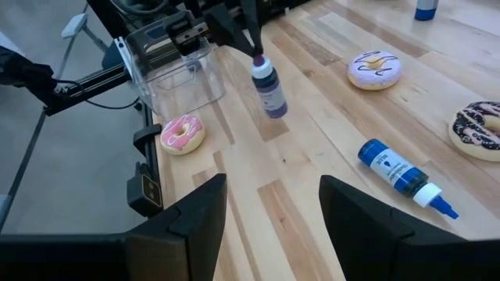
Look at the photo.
1. How far apart are the bottle at <407, 179> and the donut at <373, 74> in real space, point to point?
0.198 metres
2. gripper aperture needed for the bottle at <407, 179>?
0.033 metres
3. Work out which of the donut at <373, 74> and the bottle at <407, 179> is closer to the camera.
the bottle
